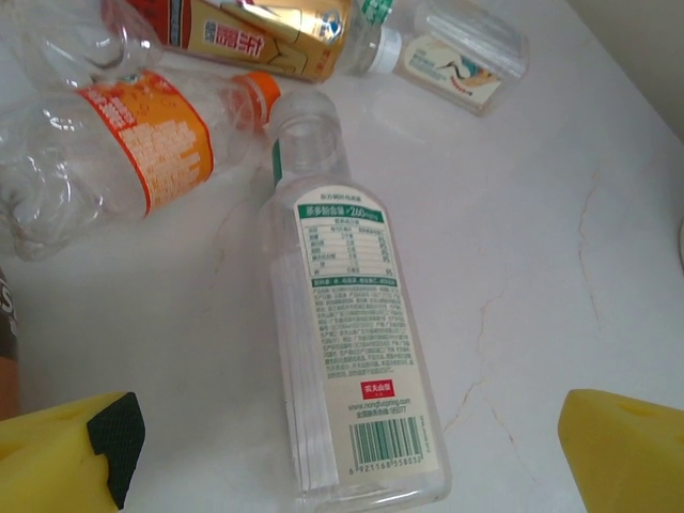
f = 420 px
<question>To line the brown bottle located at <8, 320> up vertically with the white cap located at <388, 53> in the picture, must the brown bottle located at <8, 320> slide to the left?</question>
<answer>no</answer>
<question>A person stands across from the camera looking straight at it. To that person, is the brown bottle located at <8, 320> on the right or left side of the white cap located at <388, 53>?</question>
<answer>right</answer>
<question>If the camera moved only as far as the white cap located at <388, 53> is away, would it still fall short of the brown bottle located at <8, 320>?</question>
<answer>no</answer>
